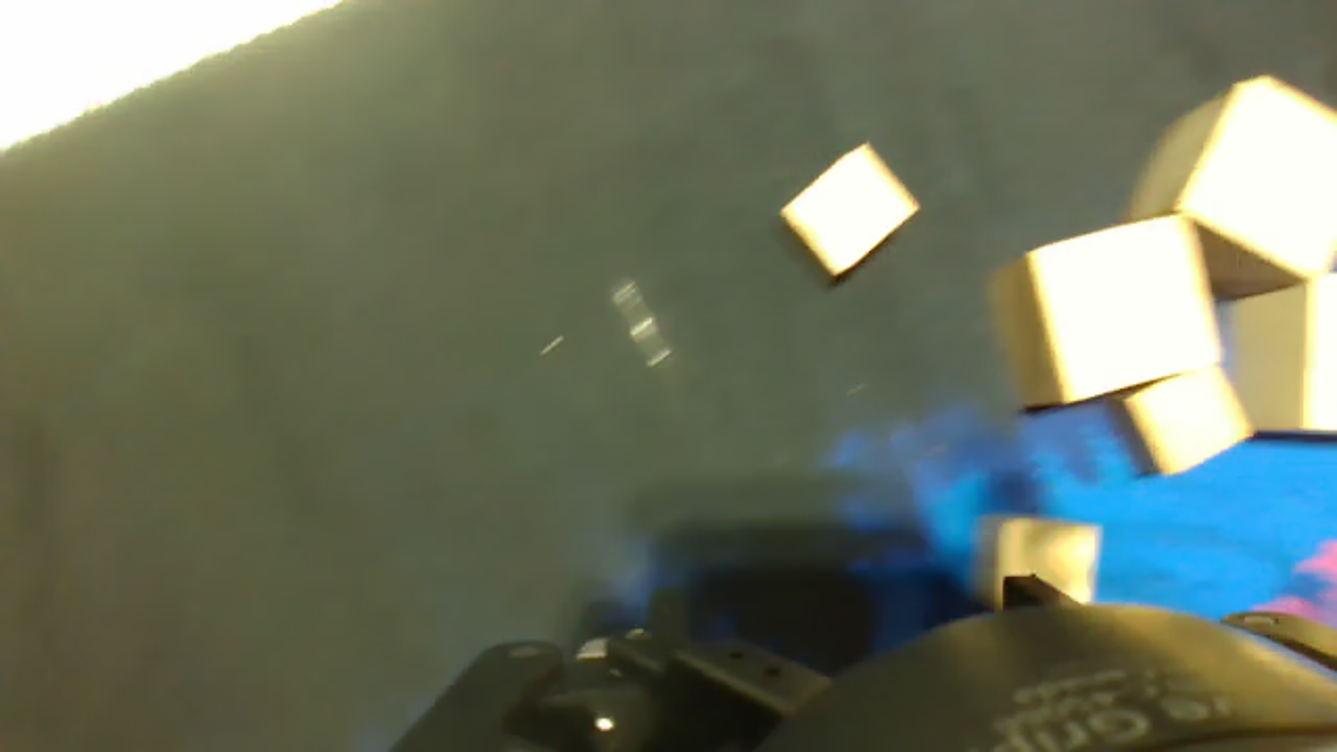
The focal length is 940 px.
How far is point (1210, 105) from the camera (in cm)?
32.8
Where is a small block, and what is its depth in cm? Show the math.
Pixel: (847, 205)
Edge pixels: (819, 177), (878, 247)
Span in the image = sqrt((878 - 819)**2 + (247 - 177)**2) = 92 px
True span ~ 3.1 cm
Distance from the camera = focal length * true span / span in the image = 940 * 3.1 / 92 = 31.7 cm
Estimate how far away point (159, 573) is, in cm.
34.0
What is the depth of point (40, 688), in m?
0.34
